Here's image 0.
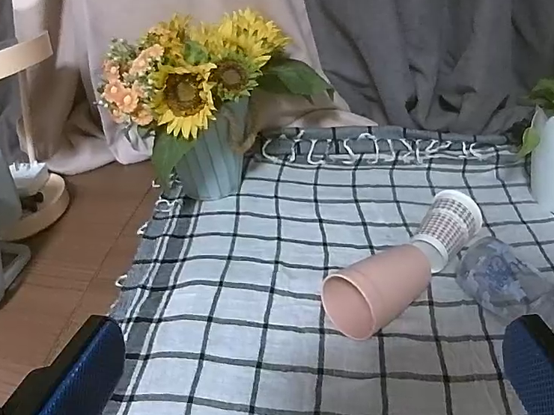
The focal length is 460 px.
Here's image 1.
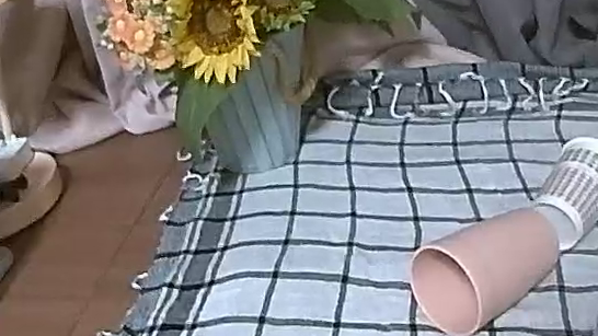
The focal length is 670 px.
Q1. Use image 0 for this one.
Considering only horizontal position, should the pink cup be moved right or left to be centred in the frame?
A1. Left

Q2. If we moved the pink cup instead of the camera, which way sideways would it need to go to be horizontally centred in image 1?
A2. Left

